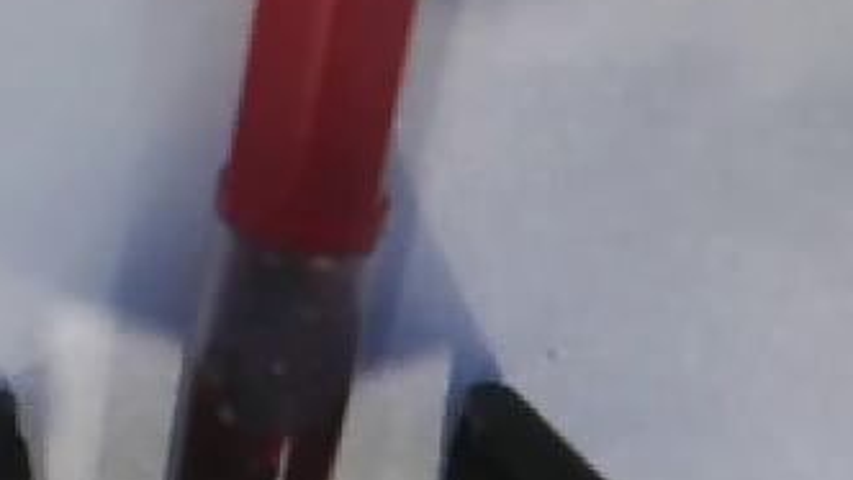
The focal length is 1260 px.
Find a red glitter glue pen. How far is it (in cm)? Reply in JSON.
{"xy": [304, 204], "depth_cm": 9.6}
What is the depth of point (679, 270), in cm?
11.1
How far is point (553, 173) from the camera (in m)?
0.107
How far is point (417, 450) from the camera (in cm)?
12.0
